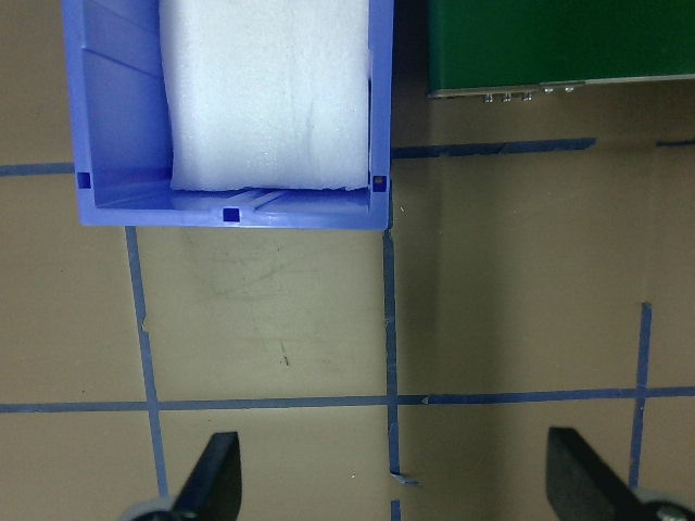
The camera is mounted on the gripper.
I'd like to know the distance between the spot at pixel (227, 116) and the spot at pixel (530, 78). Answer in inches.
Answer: 9.3
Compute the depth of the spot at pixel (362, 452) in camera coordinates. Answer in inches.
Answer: 20.1
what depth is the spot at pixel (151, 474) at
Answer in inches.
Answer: 20.6
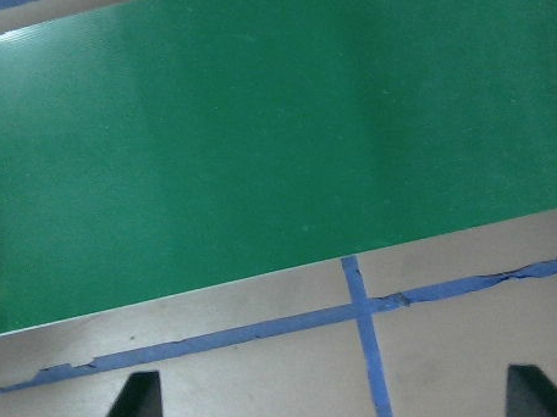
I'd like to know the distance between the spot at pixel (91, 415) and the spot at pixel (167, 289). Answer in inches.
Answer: 5.5
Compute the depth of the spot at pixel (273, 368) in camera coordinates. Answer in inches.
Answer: 14.5
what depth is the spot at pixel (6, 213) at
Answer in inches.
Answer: 11.8
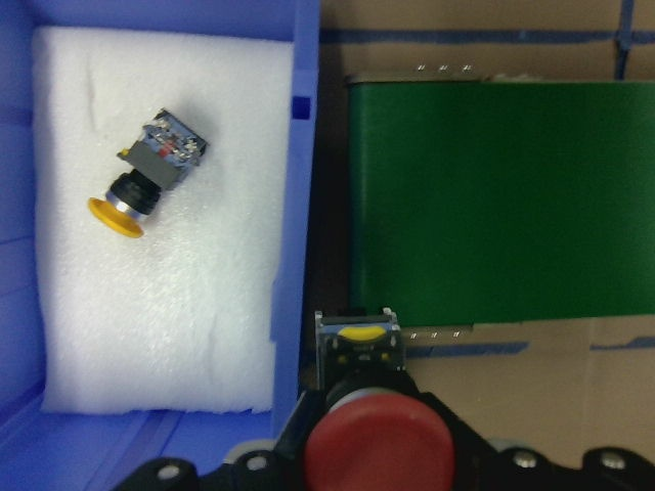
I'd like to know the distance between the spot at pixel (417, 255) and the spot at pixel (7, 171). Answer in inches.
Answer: 10.2
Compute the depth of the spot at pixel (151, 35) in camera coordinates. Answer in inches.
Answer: 12.3
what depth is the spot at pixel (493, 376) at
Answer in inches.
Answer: 15.3
